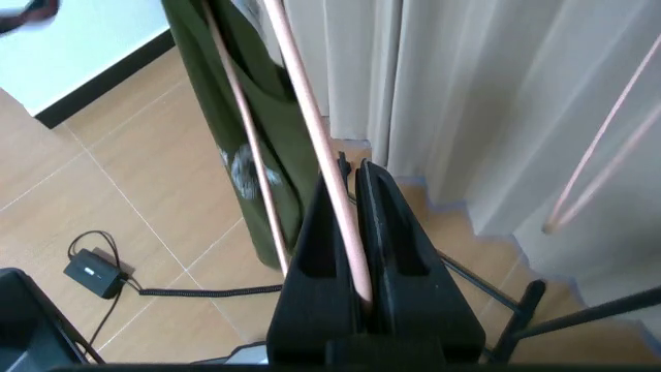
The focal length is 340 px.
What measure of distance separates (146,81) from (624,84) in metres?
1.785

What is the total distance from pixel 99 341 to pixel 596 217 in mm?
1539

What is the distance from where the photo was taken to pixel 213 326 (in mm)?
1109

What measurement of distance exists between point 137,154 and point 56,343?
1234 millimetres

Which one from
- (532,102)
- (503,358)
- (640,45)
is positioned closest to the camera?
(640,45)

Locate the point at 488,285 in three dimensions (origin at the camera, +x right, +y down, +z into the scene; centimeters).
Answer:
(48.9, 30.2, 103.1)

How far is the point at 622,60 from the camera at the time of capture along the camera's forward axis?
1.790 ft

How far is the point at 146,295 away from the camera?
3.874ft

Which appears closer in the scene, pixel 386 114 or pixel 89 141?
pixel 386 114

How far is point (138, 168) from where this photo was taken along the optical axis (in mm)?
1425

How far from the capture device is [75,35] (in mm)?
1522

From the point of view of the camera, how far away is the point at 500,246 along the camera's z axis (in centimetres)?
107.9

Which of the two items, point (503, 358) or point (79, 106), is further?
point (79, 106)

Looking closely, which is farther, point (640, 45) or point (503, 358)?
point (503, 358)

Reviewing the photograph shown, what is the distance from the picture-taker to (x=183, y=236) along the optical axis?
1.269 metres

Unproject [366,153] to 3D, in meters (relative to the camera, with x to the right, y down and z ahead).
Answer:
(0.142, -0.124, 1.262)

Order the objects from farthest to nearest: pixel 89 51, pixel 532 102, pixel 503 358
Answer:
pixel 89 51 → pixel 503 358 → pixel 532 102

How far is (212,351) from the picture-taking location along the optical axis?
1.072 metres

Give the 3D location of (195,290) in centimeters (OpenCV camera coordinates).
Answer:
(-45.7, 35.9, 116.5)

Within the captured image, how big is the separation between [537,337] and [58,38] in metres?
2.170

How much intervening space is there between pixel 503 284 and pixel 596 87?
64.4cm

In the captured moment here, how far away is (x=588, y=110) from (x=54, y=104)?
2.031m

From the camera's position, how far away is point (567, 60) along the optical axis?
0.619 metres
